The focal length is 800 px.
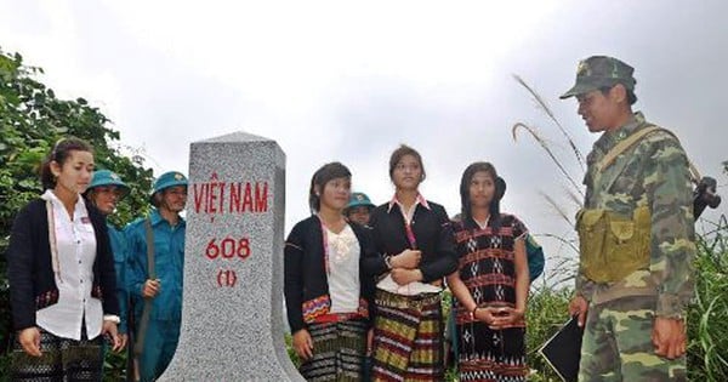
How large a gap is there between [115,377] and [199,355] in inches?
77.3

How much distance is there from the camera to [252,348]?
4348 millimetres

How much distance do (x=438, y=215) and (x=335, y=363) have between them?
1025mm

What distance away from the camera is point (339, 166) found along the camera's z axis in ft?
15.3

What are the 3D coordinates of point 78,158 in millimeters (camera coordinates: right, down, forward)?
(-1457, -167, 4082)

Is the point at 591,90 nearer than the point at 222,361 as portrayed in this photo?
Yes

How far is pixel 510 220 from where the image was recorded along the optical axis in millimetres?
4641

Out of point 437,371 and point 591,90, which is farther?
point 437,371

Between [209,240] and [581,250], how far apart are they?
6.69 feet

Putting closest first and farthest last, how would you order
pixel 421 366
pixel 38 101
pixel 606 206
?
pixel 606 206, pixel 421 366, pixel 38 101

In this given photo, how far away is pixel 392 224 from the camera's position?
4566 mm

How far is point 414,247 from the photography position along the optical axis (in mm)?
4504

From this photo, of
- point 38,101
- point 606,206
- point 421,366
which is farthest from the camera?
point 38,101

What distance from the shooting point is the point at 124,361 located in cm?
607

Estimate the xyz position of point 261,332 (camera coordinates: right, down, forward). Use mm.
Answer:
(-558, 773, 4359)

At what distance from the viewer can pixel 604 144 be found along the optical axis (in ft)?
11.9

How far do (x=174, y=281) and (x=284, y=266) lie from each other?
0.67 m

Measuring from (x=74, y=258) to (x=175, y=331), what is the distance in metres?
0.93

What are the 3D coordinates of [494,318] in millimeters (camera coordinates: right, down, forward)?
(709, 692, 4348)

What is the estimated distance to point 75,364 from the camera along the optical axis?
3887mm

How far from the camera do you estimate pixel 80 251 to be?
13.1ft

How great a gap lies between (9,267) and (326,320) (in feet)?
5.32

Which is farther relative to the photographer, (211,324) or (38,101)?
(38,101)
